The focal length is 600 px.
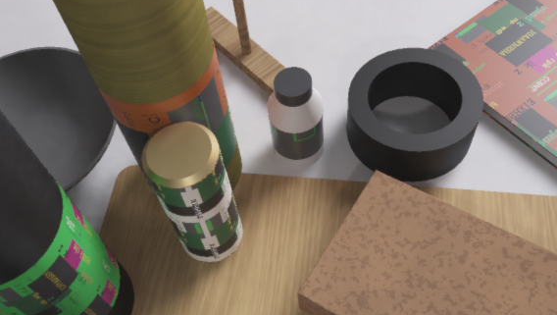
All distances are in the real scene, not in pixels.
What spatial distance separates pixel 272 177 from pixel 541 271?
22.4 centimetres

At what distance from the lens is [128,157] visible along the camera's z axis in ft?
1.84

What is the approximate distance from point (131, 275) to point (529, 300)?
0.994 feet

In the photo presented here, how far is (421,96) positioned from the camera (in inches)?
22.38

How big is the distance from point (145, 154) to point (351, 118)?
19.2 cm

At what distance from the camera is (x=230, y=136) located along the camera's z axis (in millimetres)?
487

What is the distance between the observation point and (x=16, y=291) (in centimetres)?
34.2

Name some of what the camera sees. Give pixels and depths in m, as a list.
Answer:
- box (457, 300): 0.428 m
- can (194, 189): 0.392 m
- bottle (296, 119): 0.481 m

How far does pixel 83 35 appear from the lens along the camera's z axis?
34.6 centimetres

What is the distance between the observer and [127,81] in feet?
1.23

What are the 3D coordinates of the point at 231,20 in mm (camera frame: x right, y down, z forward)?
(-51, -147, 646)

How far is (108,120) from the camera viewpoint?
55.6cm

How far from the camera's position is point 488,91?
0.55 meters

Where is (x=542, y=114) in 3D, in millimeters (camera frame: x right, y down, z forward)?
(225, -37, 535)
